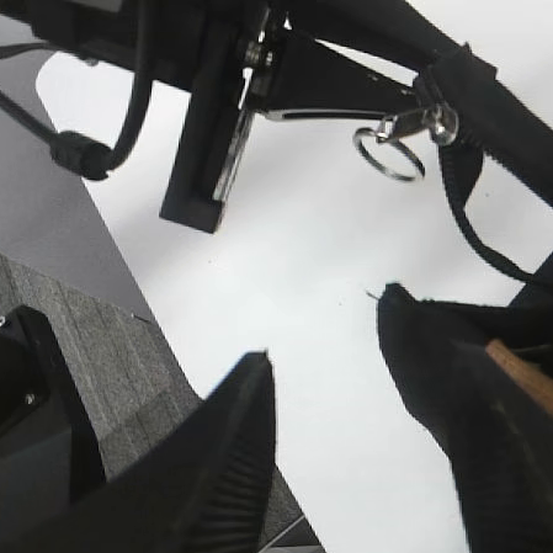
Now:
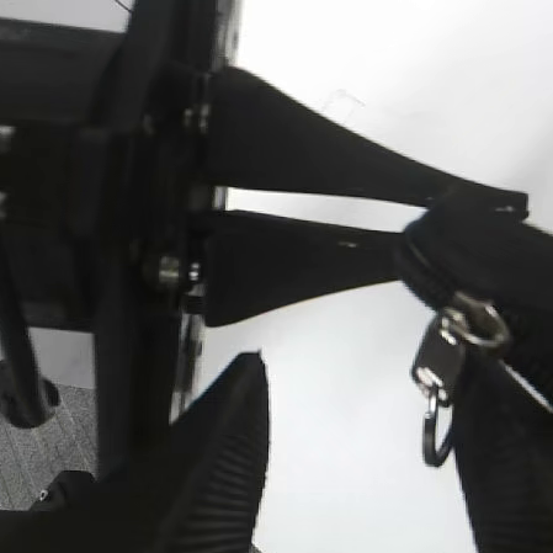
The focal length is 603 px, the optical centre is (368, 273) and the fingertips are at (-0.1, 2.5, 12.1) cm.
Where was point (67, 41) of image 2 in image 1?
out of view
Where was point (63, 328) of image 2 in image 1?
[170, 83]
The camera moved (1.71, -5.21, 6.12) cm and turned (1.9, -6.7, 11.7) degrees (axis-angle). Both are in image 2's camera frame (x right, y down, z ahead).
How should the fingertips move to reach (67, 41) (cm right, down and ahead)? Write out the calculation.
Same point in image 1: out of view, so can't triangulate
Estimated depth ≈ 12.4 cm
Right of the camera = (x - centre x) × depth / focal length = (67 - 368) × 12.4 / 603 = -6.2 cm
Down from the camera = (y - centre y) × depth / focal length = (41 - 273) × 12.4 / 603 = -4.8 cm
Offset = (right, down, depth) - fingertips = (-6.2, -4.8, 12.4) - (-0.1, 2.5, 12.1) = (-6.1, -7.3, 0.3) cm
Between the fingers? no
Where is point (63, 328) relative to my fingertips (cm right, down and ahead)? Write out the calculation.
Same point in image 1: (170, 83)
Lens distortion: small
Corrected for the turn = (170, 83) rotated by (-1.9, 6.7, -11.7) degrees = (216, 146)
Disparity in y = 146 - 328 = -182 px
Pixels from centre = 146 - 273 = -127 px
Depth = (focal length × move down - pixels from centre × move ahead) / disparity = (603 × (-5.21) - (-127) × 6.12) / (-182) = (-3141.63 - (-777.24)) / (-182) = -2364.39 / (-182) = 13.0 cm
Right of the camera = (x - centre x) × depth / focal length = (63 - 368) × 13.0 / 603 = -6.6 cm
Down from the camera = (y - centre y) × depth / focal length = (328 - 273) × 13.0 / 603 = 1.2 cm
Offset = (right, down, depth) - fingertips = (-6.6, 1.2, 13.0) - (-0.1, 2.5, 12.1) = (-6.5, -1.3, 0.9) cm
Between the fingers? no
